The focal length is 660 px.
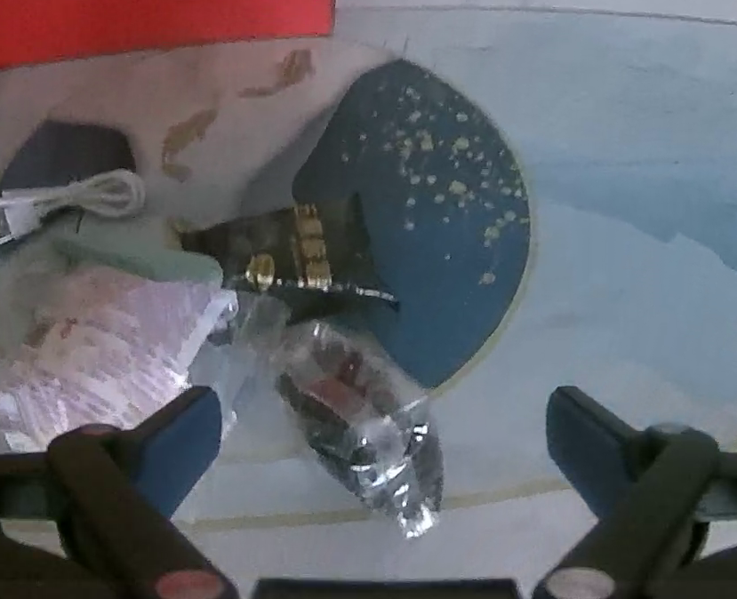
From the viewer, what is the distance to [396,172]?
0.950 ft

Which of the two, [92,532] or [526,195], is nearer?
[92,532]

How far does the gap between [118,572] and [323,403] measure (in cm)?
11.9

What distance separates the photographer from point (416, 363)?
23.4cm

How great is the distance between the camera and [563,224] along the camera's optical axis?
27.5cm

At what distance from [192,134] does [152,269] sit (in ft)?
0.36

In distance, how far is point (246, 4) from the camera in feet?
1.07

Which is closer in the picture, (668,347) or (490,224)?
(668,347)

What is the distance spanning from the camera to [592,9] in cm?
38.7

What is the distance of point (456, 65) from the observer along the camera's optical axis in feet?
1.11

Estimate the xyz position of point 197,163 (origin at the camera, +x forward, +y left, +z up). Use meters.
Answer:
(0.289, 0.078, 0.060)

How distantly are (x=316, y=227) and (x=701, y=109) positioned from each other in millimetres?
245

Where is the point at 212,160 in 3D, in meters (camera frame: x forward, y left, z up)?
(0.291, 0.071, 0.062)

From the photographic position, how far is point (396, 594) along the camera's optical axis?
0.196 ft

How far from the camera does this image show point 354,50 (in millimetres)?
344

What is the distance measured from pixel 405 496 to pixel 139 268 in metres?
0.12

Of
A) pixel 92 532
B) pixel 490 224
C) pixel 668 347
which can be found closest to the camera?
pixel 92 532
